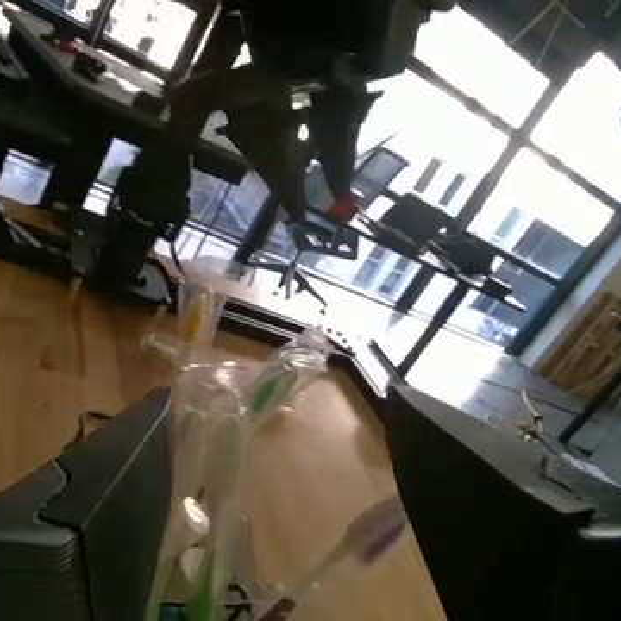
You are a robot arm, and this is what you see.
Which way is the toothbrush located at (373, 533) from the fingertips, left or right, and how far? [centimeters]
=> 4.4 cm right
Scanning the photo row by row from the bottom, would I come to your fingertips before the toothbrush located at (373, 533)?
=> No
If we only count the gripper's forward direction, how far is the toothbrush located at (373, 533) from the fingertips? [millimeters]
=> Approximately 81 mm
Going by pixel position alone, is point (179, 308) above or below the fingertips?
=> Above
